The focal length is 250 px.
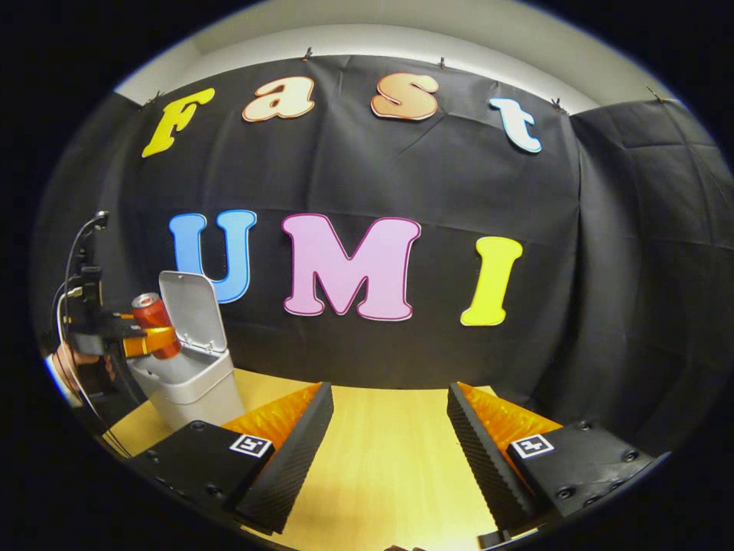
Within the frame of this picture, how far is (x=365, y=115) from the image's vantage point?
1.857 feet

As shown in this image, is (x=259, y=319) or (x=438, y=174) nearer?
(x=438, y=174)

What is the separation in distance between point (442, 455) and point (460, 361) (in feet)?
1.187

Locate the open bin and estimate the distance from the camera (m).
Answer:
(193, 382), 0.300 m

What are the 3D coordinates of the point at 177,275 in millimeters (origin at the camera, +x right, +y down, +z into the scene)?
(-418, -3, 418)

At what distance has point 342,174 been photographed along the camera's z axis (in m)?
0.582

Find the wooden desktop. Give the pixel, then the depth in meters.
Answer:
(388, 459), 0.422 meters

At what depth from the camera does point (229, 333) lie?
712 millimetres

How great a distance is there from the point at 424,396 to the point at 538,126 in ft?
3.739

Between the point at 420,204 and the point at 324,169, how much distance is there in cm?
27.4

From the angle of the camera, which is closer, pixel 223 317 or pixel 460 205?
pixel 460 205

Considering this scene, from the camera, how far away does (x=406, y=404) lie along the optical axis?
670mm

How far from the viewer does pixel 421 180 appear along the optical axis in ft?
1.918

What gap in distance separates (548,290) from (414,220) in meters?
0.524

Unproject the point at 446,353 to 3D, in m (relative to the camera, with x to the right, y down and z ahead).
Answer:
(0.246, 0.276, 0.699)

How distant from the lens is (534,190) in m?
0.569

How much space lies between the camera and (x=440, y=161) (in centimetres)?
57.4

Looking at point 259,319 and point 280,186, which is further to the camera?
point 259,319

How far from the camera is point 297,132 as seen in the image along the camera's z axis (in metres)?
0.569
